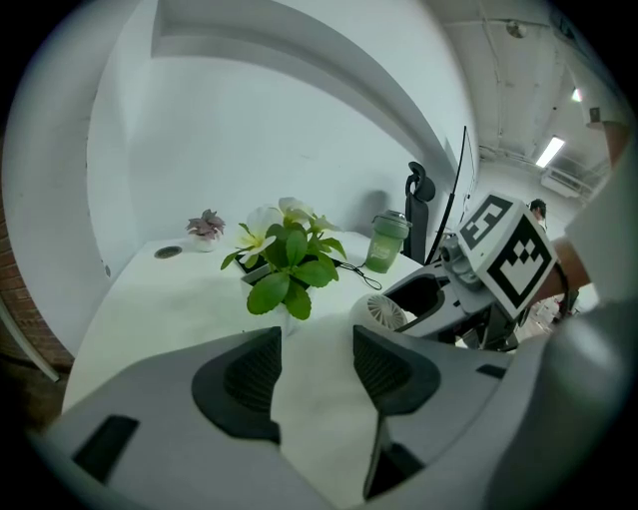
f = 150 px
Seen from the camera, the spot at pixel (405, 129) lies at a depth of 71 centimeters.
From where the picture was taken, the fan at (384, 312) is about 15 centimeters away.
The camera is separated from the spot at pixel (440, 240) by 97 centimeters.
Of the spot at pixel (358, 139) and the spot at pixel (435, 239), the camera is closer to the spot at pixel (358, 139).
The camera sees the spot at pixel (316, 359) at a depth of 15 centimeters.
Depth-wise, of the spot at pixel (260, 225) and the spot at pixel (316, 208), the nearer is the spot at pixel (260, 225).
